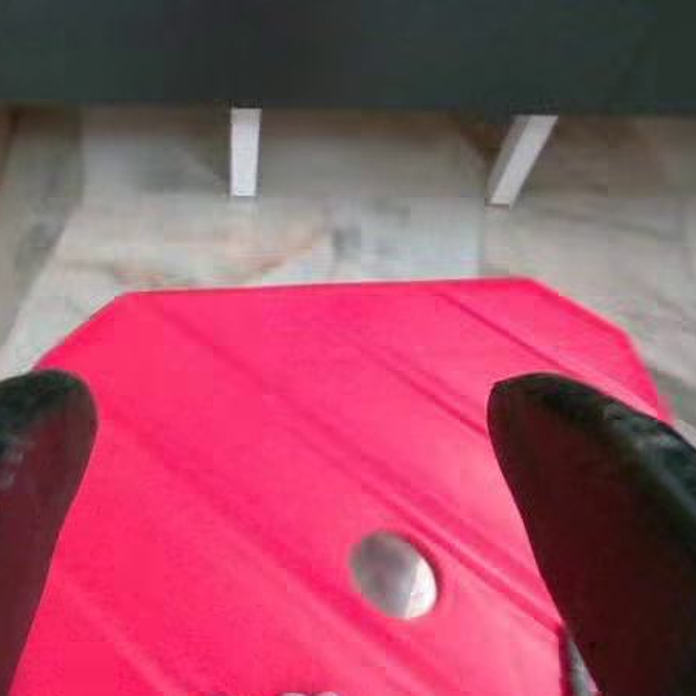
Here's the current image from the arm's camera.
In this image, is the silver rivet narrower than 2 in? Yes
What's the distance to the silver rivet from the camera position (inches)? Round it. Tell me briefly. In this image, the depth of the silver rivet is roughly 8 in.
